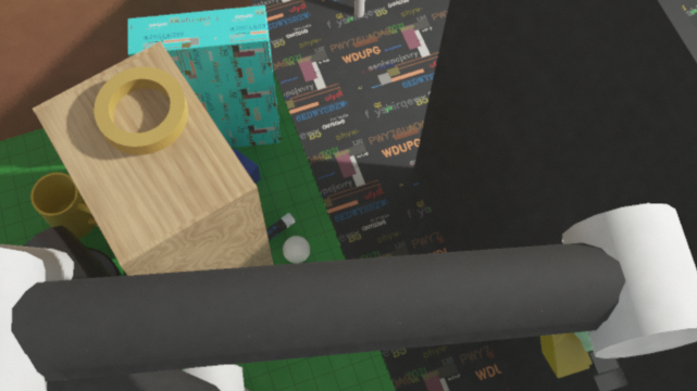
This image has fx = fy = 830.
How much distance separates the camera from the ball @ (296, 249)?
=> 1.29 m
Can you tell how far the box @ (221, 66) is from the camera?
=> 1.17 m
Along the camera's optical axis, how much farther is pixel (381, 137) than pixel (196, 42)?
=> 1.16 m
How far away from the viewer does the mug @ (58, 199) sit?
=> 1.33 m
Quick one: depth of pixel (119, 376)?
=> 0.76 m
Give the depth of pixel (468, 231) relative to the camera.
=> 1.92 m
